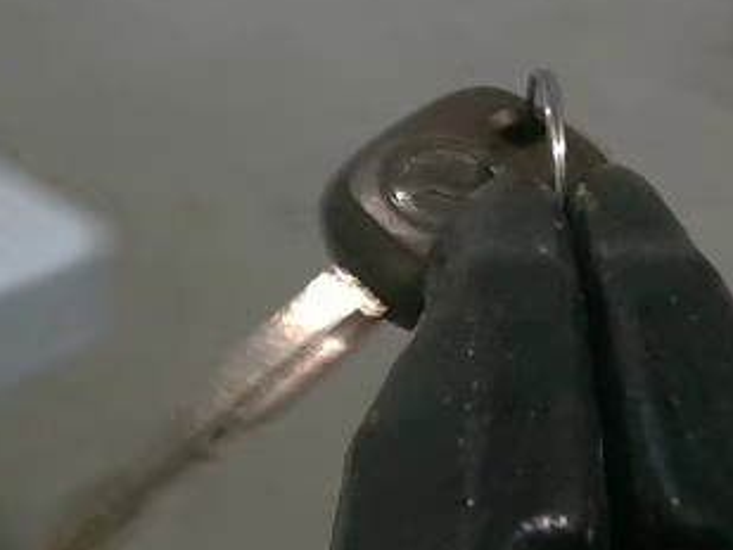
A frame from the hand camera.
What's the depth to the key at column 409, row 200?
The key at column 409, row 200 sits about 10.7 cm away.
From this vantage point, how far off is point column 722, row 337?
6.8 cm or so.
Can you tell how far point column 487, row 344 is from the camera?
About 6.8 cm.
